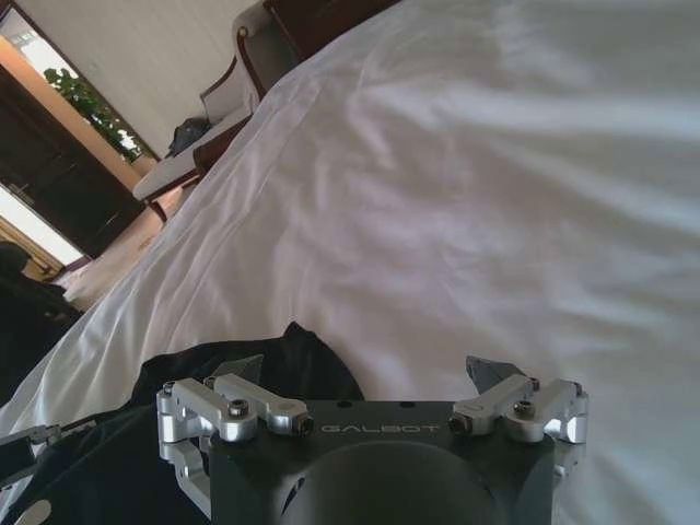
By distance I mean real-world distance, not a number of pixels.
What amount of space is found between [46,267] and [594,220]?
5203 millimetres

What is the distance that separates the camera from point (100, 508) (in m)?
0.23

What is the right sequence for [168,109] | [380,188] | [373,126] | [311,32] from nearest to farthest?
1. [380,188]
2. [373,126]
3. [311,32]
4. [168,109]

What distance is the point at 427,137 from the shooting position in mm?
475

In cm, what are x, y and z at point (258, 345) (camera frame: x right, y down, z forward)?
(-7.4, 6.8, 36.8)

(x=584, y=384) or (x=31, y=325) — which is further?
(x=31, y=325)

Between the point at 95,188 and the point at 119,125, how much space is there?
792 millimetres

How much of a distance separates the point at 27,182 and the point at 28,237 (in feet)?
1.99

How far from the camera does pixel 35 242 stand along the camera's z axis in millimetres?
4353

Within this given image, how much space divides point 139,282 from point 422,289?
528mm

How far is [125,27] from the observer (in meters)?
3.45

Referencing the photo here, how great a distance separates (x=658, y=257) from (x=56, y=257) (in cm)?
531.1

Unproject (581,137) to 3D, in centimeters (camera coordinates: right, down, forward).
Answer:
(18.1, -9.9, 32.6)

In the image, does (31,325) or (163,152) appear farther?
(163,152)

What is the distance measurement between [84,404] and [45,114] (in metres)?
4.95

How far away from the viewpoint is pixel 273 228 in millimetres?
540

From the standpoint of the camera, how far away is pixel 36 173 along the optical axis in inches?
162.61

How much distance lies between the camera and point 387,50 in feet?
2.70

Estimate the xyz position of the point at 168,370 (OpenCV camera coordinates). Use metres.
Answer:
(-0.168, 0.100, 0.408)

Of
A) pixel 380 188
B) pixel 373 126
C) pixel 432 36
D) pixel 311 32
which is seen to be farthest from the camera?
pixel 311 32

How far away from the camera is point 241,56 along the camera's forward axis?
2650 mm

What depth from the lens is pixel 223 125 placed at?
10.915 feet

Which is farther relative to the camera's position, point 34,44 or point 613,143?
point 34,44
